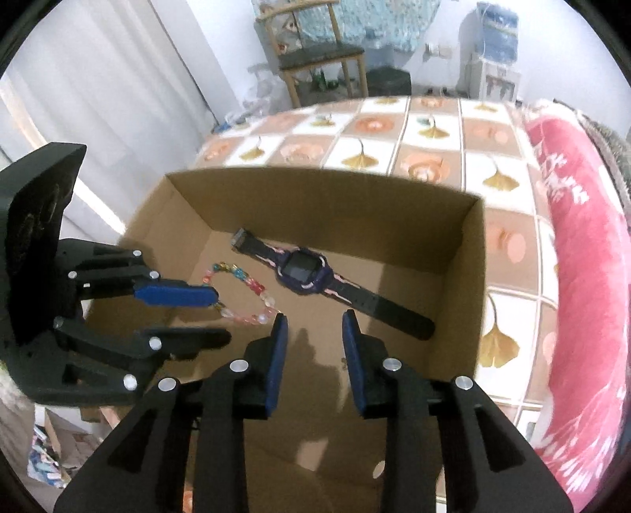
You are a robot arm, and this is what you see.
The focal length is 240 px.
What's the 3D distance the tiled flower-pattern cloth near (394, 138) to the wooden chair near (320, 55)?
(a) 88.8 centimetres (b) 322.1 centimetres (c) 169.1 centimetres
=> (a)
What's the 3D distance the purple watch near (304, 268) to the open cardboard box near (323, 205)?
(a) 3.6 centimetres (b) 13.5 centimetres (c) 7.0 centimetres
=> (c)
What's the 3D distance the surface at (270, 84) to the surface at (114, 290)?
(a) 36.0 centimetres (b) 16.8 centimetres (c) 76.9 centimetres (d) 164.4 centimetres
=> (d)
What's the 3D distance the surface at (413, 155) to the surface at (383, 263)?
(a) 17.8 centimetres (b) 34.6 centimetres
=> (a)
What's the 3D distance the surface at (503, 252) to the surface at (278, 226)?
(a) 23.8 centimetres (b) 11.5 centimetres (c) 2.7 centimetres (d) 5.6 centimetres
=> (a)
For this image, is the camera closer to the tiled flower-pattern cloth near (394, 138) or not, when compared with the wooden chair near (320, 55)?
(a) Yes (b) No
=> (a)
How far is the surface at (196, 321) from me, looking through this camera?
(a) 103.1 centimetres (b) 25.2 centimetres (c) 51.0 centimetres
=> (b)
